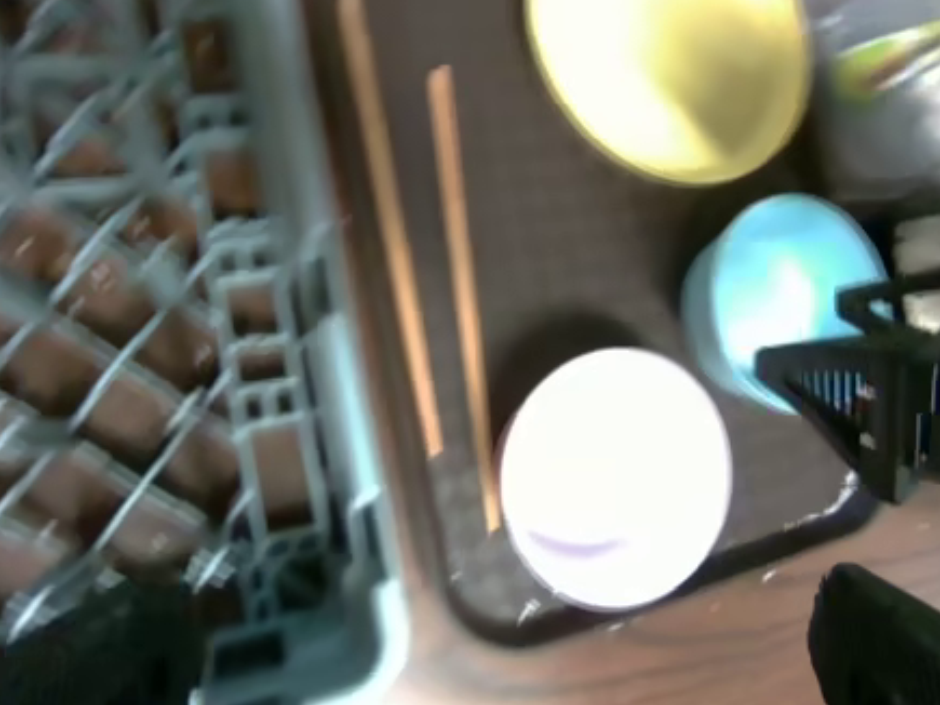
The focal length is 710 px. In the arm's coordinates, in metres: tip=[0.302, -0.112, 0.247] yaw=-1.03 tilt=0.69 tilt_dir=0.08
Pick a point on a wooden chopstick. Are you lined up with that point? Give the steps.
Wooden chopstick: at (439, 76)
Spot straight below the gripper: (308, 505)
Offset right in the image ≈ 0.056 m
Offset up in the image ≈ 0.219 m
Image right, in the arm's axes = (cos(yaw), sin(yaw)) = (cos(-1.03), sin(-1.03)) = (0.515, -0.857)
Image up, in the arm's axes = (-sin(yaw), cos(yaw)) = (0.857, 0.515)
Move = offset right × image right + offset up × image up = 0.056 × (0.515, -0.857) + 0.219 × (0.857, 0.515) = (0.217, 0.065) m
New position = tip + move = (0.302, -0.112) + (0.217, 0.065) = (0.519, -0.047) m
Length of the move = √(0.217² + 0.065²) = 0.227 m
Lined up (within 0.02 m)? 0.227 ≥ 0.02, so no
